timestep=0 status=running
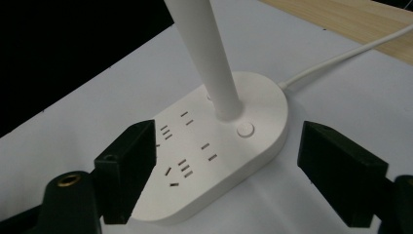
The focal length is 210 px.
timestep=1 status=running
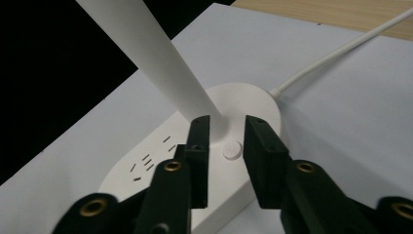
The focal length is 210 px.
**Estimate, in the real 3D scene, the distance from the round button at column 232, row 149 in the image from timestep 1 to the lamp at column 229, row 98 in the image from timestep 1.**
5.1 centimeters

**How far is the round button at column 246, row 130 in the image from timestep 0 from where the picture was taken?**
18.1 centimeters

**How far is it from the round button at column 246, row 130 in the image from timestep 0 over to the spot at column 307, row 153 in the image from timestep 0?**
9.0 centimeters

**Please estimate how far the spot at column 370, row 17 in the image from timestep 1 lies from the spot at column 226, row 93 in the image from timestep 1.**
18.5 centimeters

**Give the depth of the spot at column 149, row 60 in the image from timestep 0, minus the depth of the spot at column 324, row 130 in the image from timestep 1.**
17.4 centimeters

